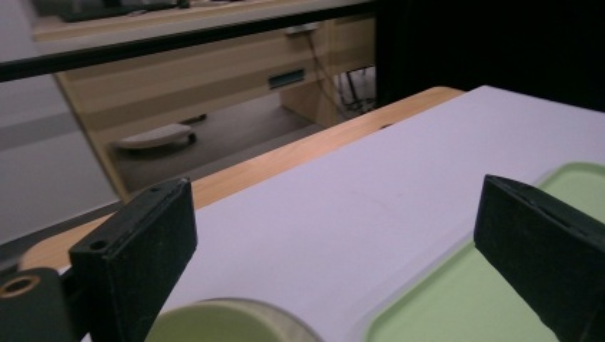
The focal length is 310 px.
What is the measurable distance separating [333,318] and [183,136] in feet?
5.24

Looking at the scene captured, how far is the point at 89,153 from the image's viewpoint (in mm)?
1108

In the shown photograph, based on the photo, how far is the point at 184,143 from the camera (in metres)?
1.70

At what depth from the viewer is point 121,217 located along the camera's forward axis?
70mm

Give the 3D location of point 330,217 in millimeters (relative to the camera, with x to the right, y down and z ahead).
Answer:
(31, 51, 334)

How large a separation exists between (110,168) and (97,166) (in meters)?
0.05

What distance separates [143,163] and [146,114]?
435 mm

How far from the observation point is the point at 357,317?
0.779 feet

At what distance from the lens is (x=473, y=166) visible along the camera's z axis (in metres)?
0.40

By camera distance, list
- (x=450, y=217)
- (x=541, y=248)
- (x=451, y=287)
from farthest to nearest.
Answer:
1. (x=450, y=217)
2. (x=451, y=287)
3. (x=541, y=248)

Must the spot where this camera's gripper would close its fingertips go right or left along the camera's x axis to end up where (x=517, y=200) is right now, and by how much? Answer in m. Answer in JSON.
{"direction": "right", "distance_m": 0.045}

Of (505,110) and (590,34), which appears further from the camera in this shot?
(590,34)

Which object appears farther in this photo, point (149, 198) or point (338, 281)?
point (338, 281)

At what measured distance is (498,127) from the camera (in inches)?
18.82

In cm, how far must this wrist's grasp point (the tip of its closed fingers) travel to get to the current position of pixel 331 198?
25.1

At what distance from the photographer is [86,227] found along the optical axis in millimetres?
383

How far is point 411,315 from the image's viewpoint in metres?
0.23

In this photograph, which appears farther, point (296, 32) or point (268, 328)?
point (296, 32)

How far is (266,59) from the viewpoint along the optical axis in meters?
1.38

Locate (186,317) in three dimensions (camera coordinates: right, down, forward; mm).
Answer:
(-81, 104, 217)

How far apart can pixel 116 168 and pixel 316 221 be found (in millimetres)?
1187

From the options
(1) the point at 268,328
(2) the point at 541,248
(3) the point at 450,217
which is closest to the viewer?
(2) the point at 541,248

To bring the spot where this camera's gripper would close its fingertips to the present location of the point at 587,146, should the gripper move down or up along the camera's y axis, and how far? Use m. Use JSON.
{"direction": "up", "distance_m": 0.040}

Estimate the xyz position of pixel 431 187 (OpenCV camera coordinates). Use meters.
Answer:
(0.155, 0.020, 0.366)

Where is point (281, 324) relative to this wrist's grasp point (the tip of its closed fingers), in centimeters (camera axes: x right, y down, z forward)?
(-2.4, 9.9, 9.9)

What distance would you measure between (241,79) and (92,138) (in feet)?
2.06

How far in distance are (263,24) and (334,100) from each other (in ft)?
2.50
